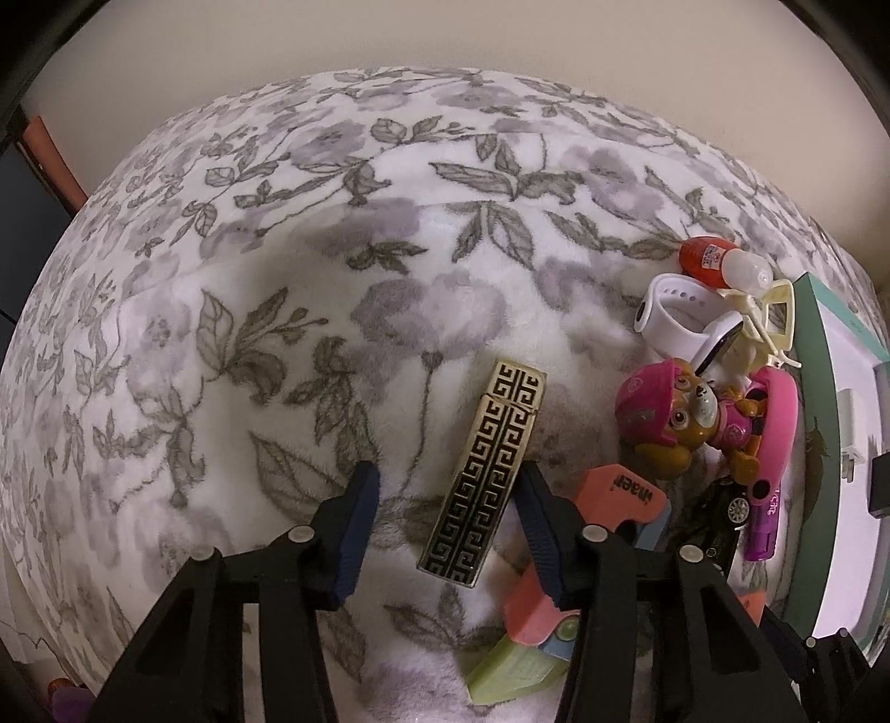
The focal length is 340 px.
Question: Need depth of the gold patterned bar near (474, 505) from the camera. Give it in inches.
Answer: 4 in

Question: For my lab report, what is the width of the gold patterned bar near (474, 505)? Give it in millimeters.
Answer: 19 mm

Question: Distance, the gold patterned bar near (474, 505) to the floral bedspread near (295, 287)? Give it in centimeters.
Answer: 13 cm

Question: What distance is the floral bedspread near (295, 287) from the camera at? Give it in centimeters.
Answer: 15 cm

